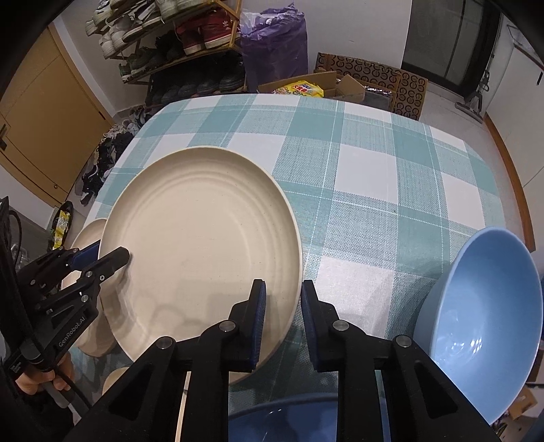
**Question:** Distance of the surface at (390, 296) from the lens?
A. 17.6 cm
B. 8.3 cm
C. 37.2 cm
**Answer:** A. 17.6 cm

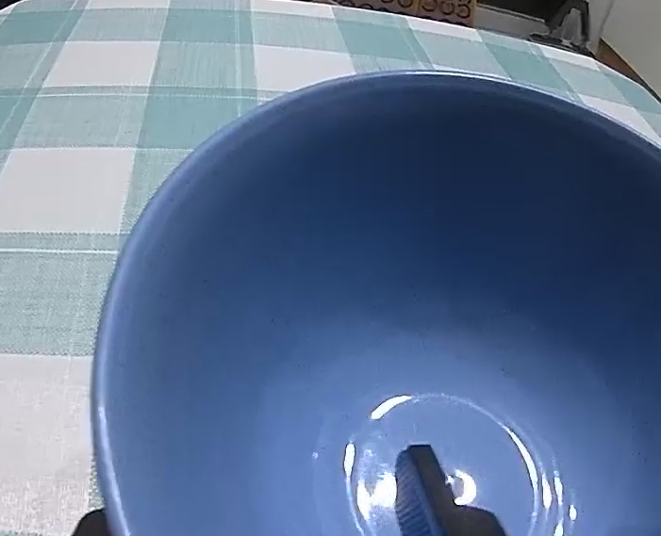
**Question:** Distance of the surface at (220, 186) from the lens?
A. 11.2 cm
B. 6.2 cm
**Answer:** A. 11.2 cm

